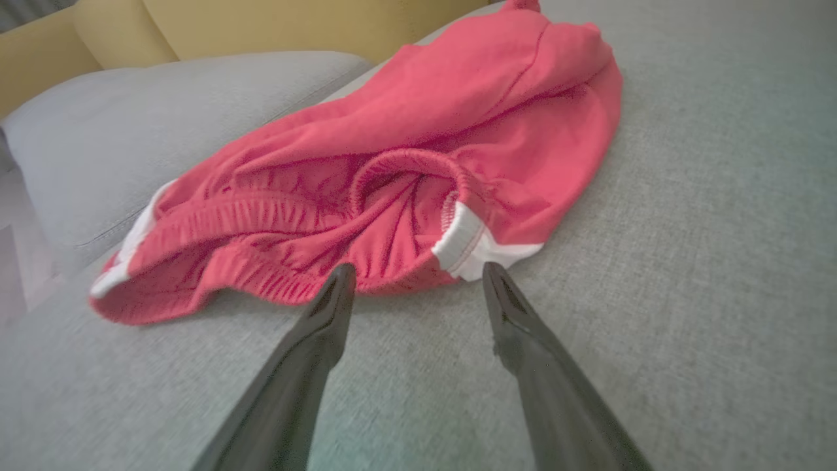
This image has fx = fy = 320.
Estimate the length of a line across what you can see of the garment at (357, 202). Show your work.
True size ≈ 30.4 cm
Edge pixels: (111, 319), (620, 79)
Size in pixels = √((620 − 111)² + (319 − 79)²) = 563 px
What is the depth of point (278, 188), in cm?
14.8
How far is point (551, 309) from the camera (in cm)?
11.4
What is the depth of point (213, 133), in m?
0.439
